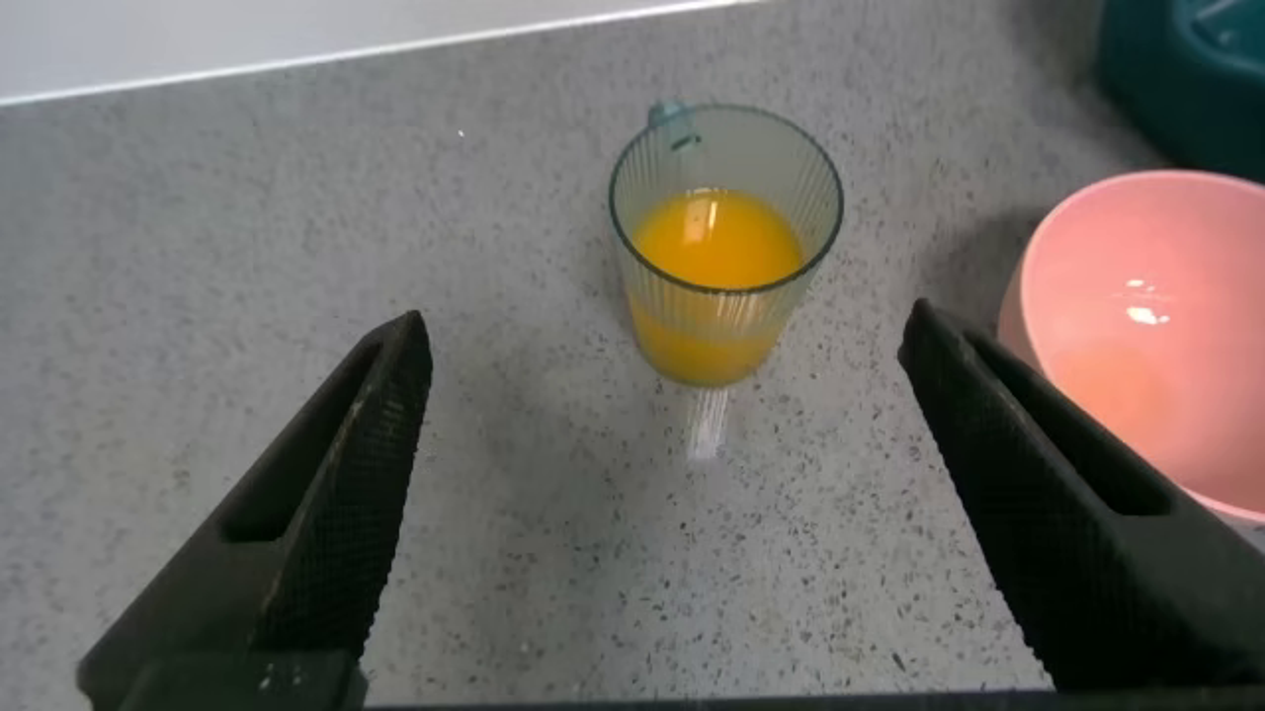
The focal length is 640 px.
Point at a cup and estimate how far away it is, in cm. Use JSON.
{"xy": [718, 147], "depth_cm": 26.0}
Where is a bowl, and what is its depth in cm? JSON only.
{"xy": [1131, 316], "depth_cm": 29.6}
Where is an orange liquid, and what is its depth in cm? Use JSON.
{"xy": [714, 237], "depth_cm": 27.1}
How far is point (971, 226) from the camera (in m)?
0.344
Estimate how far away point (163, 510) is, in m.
0.302
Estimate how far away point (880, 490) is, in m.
0.289
